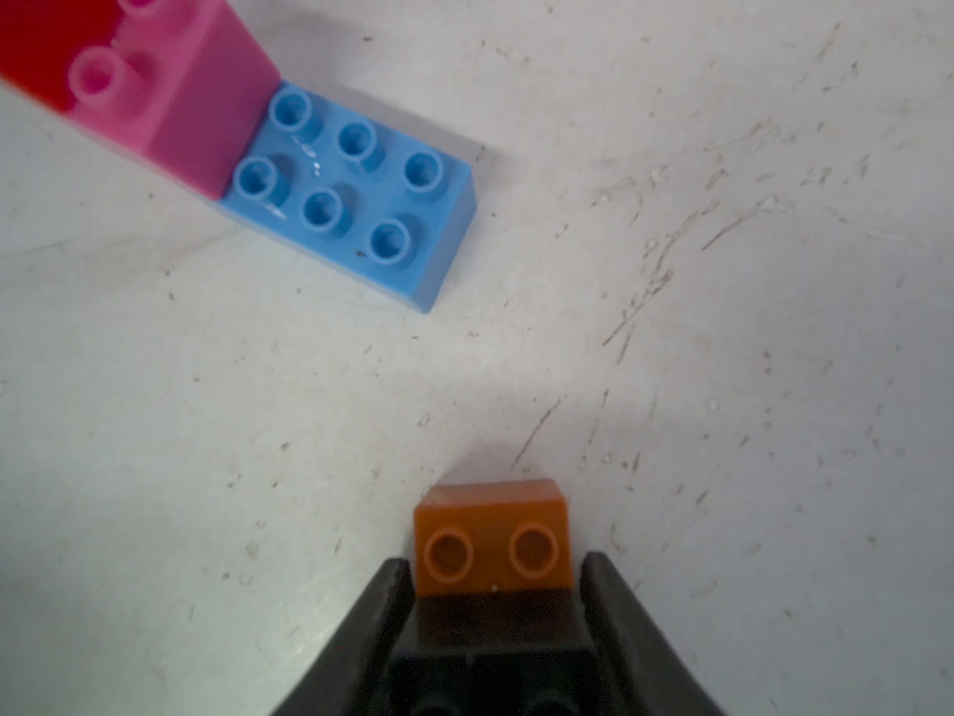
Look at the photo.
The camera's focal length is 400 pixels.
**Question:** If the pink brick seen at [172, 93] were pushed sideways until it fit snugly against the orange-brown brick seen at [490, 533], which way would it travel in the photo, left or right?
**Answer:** right

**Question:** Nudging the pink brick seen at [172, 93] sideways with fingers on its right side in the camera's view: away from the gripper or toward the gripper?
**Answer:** away from the gripper

